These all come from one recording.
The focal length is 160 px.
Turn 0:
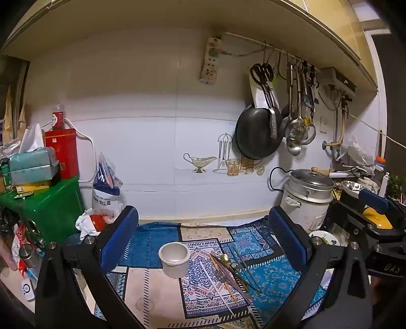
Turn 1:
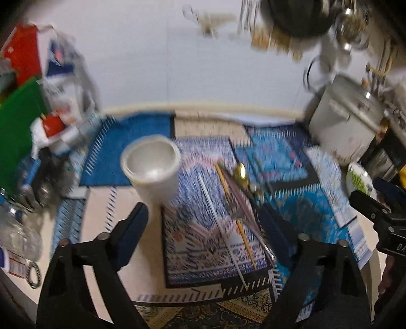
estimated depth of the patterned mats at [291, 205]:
294mm
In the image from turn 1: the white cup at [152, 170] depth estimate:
282mm
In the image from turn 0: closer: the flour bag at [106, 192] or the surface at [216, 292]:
the surface at [216, 292]
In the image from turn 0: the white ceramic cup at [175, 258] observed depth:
432mm
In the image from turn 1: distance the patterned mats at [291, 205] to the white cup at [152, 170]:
301mm
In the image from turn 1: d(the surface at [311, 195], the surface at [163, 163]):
354mm
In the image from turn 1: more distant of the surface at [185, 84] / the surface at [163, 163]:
the surface at [185, 84]
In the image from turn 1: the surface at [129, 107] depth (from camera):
414mm
